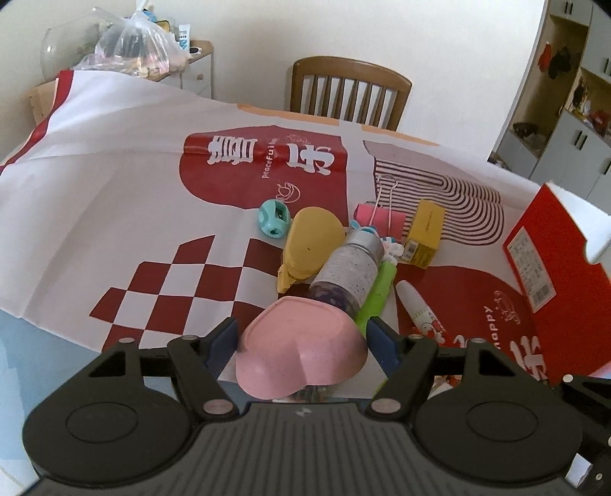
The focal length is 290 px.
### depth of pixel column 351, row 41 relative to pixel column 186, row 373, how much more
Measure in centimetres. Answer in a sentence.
Behind pixel column 186, row 373, at a greater camera distance, sits pixel column 351, row 41, by 75.0 cm.

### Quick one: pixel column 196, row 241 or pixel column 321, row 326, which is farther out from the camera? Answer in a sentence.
Depth comparison of pixel column 321, row 326 and pixel column 196, row 241: the farther is pixel column 196, row 241.

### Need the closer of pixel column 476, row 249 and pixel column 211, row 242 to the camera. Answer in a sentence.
Between pixel column 476, row 249 and pixel column 211, row 242, the one closer to the camera is pixel column 211, row 242.

